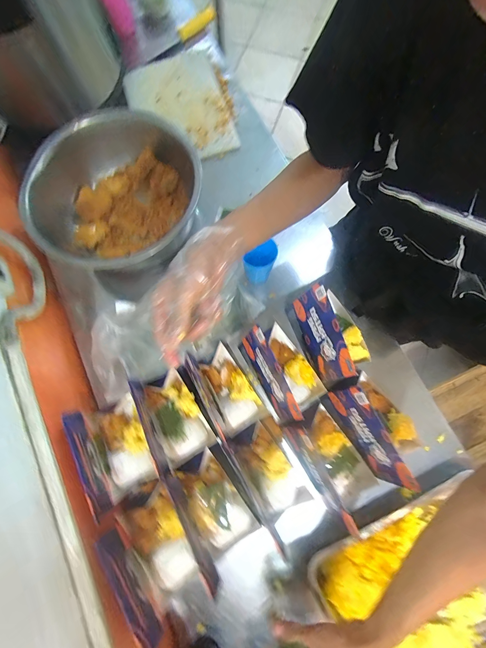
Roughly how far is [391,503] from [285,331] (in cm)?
40.6

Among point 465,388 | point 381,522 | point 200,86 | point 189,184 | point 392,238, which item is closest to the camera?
point 392,238

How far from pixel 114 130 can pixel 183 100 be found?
0.721ft

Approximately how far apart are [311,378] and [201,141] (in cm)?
65.3

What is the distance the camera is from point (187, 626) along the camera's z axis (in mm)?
499

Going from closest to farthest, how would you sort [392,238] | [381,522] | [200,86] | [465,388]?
[392,238] → [381,522] → [200,86] → [465,388]

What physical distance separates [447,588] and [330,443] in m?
0.256

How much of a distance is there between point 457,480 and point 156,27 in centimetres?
137.2

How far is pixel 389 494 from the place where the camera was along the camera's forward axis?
0.557 m

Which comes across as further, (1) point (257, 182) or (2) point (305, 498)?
(1) point (257, 182)

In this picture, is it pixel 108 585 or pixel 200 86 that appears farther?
pixel 200 86

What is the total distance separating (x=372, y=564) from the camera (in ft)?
1.604

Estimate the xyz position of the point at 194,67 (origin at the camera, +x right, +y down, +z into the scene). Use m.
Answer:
(-0.139, -0.733, 0.784)

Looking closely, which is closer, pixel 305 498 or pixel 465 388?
pixel 305 498

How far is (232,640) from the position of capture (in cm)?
50.5

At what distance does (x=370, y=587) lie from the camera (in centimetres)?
46.9

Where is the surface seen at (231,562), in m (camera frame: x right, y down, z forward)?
(-0.023, 0.498, 0.572)

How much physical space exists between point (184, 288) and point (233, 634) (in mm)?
651

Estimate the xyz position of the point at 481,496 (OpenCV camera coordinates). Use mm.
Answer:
(273, 197, 314)

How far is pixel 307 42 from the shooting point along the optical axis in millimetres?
1943

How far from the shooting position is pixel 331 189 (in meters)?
0.424

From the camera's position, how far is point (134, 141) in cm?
74.0

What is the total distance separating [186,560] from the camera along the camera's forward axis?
50.9 centimetres
